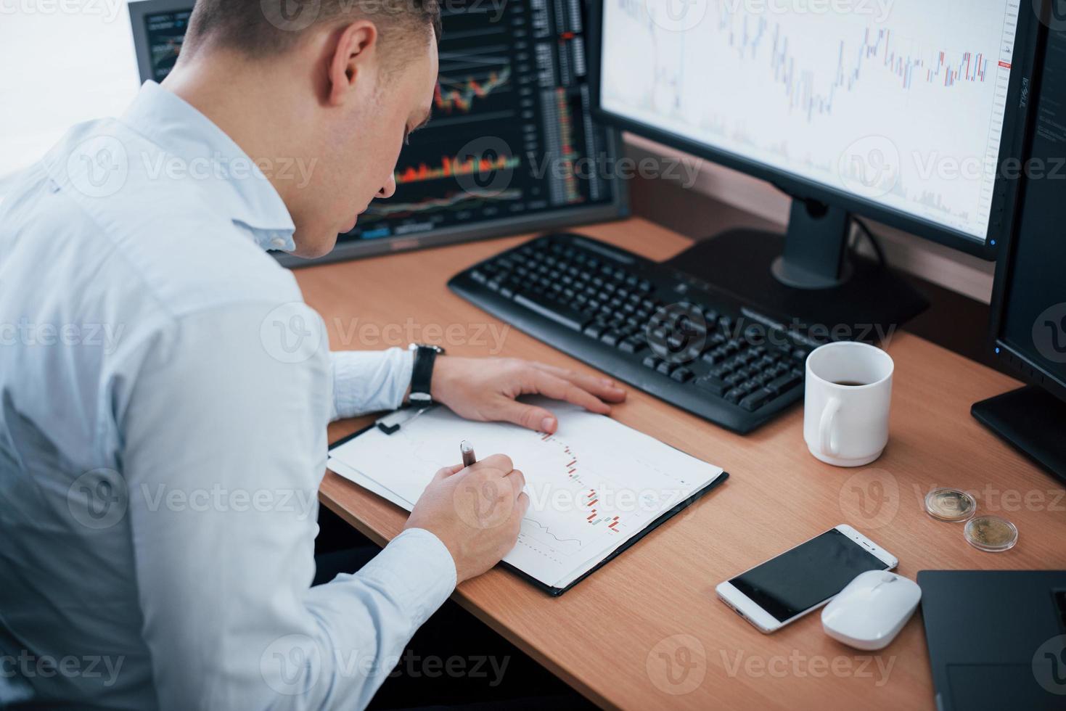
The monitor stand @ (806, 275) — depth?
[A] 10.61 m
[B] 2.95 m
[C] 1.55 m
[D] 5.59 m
C
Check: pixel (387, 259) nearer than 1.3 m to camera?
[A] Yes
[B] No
B
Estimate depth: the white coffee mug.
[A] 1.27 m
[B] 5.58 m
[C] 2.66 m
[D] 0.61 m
A
